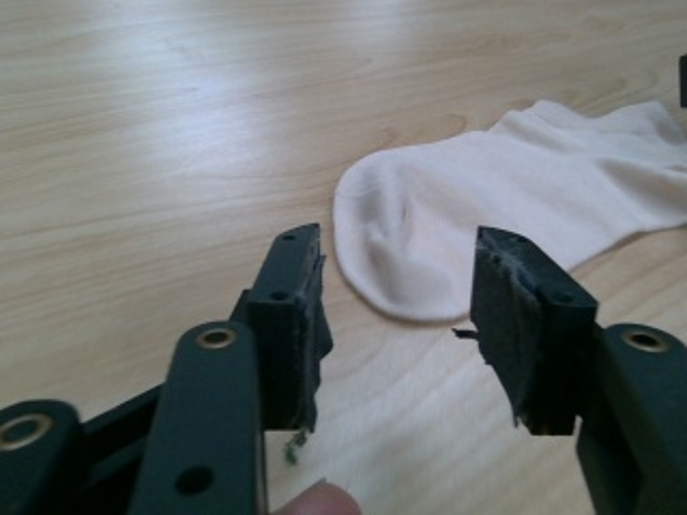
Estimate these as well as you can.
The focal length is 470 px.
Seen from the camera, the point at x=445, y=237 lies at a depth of 177 mm.
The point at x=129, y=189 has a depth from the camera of 171 mm.
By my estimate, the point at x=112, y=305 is 140 mm from the camera.
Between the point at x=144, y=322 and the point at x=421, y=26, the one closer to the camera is the point at x=144, y=322.
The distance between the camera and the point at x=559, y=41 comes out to 309 mm.
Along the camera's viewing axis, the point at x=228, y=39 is 249 mm out.
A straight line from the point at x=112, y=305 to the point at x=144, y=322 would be 12 mm long.
